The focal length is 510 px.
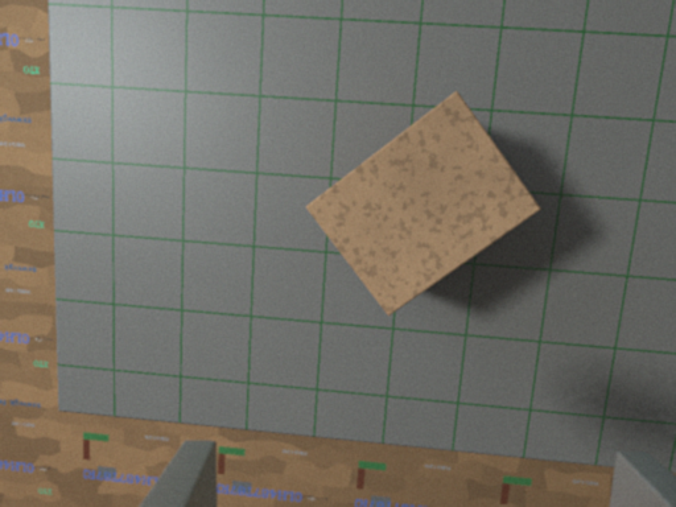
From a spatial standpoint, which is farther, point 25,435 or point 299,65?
point 25,435

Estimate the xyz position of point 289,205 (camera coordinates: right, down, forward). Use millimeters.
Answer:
(-31, -31, 330)

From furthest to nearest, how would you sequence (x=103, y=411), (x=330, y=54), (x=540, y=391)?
(x=103, y=411), (x=540, y=391), (x=330, y=54)

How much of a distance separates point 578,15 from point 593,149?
0.079m

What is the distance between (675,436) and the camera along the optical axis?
0.337 meters

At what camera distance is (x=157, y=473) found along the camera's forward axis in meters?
1.438

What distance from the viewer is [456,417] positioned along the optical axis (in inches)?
13.62

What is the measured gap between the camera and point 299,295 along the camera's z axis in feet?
1.115

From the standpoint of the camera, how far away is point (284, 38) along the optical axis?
12.35 inches

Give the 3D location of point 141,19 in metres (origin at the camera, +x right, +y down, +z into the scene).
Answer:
(-0.123, -0.147, 0.318)

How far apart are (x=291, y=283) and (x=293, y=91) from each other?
123 millimetres

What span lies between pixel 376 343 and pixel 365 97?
161mm

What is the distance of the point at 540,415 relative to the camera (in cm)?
34.1

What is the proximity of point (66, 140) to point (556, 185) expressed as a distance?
317mm

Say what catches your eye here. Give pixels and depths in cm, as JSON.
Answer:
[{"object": "box", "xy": [423, 205], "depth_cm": 23.5}]

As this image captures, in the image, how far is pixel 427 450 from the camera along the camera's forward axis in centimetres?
136.8

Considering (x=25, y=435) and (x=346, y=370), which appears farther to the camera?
(x=25, y=435)

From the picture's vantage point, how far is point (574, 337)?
13.04 inches
